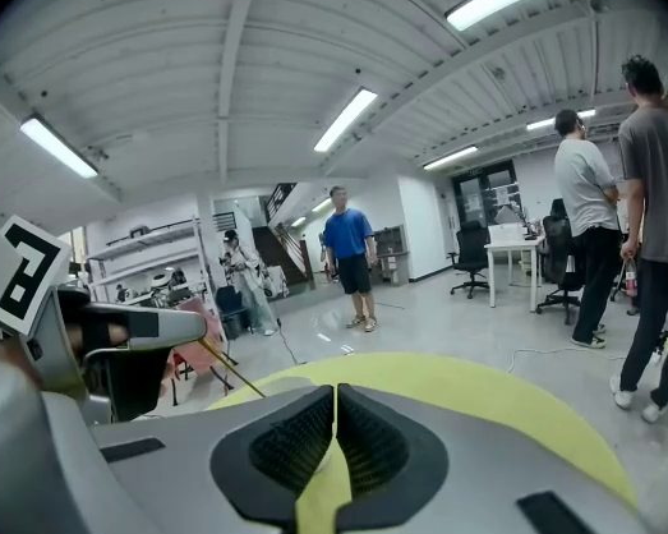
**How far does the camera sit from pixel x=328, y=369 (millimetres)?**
410

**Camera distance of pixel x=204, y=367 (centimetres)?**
140.0

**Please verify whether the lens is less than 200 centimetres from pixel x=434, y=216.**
no

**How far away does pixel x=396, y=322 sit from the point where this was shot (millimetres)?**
2427

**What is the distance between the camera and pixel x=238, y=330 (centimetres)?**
314.2

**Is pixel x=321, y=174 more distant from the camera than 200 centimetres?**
yes

